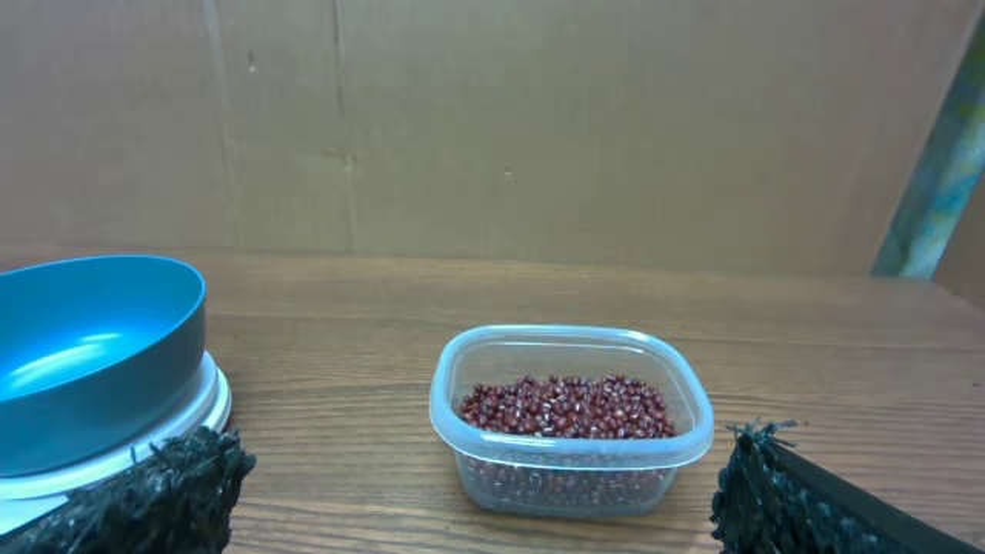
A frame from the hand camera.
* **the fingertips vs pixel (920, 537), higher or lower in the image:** Higher
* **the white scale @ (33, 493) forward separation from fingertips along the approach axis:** 11.5 cm
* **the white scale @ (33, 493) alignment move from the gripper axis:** Left 23.9 cm and down 14.1 cm
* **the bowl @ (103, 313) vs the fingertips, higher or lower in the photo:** Higher
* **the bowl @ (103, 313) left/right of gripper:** Left
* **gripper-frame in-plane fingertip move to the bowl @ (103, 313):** Left 28.5 cm and down 10.6 cm
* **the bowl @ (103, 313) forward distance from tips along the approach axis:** 24.6 cm
